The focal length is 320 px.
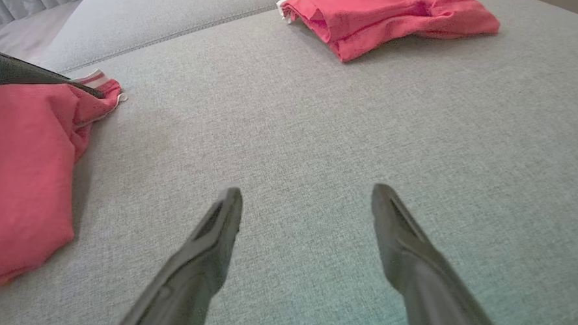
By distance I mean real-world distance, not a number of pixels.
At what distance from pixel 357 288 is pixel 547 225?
0.341ft

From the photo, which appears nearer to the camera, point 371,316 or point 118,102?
point 371,316

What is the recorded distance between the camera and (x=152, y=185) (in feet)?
0.698

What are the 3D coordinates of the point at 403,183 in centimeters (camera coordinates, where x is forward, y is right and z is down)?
(18.5, 6.7, 1.3)

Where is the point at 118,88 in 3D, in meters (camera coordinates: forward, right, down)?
(0.311, -0.162, -0.071)

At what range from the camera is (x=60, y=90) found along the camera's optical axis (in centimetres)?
23.7

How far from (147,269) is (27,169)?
0.326ft

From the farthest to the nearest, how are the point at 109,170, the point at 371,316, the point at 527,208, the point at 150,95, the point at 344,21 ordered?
the point at 150,95 > the point at 344,21 > the point at 109,170 > the point at 527,208 > the point at 371,316

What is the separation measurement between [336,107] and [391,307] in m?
0.144

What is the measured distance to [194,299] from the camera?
0.071m

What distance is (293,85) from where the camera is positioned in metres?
0.267

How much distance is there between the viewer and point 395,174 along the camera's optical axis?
0.190 metres

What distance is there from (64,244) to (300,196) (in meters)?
0.144

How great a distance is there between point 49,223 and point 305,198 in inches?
5.80

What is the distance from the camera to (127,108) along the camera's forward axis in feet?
0.940

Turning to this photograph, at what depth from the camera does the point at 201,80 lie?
11.78 inches

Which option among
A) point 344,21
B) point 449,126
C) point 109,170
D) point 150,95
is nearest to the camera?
point 449,126

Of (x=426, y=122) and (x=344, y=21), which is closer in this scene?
(x=426, y=122)

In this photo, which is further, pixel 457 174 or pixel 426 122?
pixel 426 122

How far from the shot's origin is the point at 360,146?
0.209 metres

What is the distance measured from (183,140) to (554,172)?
239 mm

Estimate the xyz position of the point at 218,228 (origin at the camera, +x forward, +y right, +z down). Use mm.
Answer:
(89, -19, 18)

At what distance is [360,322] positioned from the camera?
0.465ft
